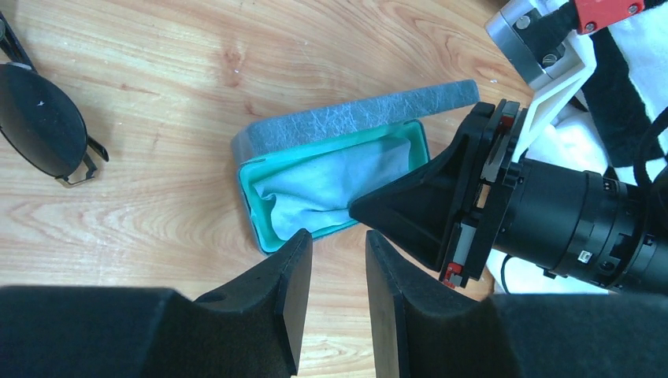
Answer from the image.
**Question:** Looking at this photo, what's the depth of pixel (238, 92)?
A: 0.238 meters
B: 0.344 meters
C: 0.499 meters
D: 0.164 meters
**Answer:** A

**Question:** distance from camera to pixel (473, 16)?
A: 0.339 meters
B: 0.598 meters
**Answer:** A

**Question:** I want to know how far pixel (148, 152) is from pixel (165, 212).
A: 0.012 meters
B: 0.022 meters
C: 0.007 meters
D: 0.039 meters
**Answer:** D

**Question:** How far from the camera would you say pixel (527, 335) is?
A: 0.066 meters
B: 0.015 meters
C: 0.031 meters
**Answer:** C

